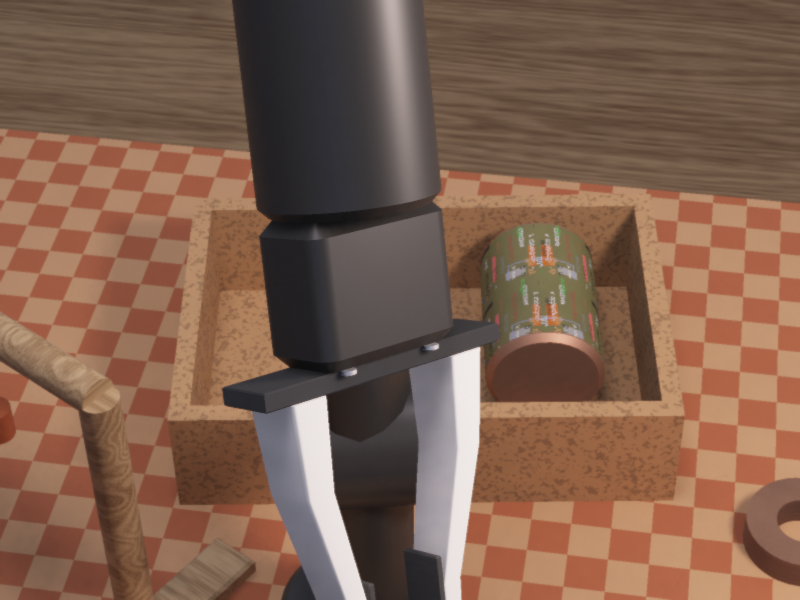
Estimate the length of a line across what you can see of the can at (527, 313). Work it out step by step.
Physical span ~ 7.2 cm
Endpoints: (482, 316), (597, 310)
Span in pixels = sqrt((597 - 482)**2 + (316 - 310)**2) = 115 px
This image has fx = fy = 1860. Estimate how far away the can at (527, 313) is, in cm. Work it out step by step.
Depth = focal length * physical span / span in pixels = 1860 * 7.2 / 115 = 116.5 cm
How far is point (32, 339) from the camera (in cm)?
93.1
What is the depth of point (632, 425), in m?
1.084
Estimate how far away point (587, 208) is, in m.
1.218
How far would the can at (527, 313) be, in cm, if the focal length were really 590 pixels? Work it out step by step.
Depth = focal length * physical span / span in pixels = 590 * 7.2 / 115 = 36.9 cm
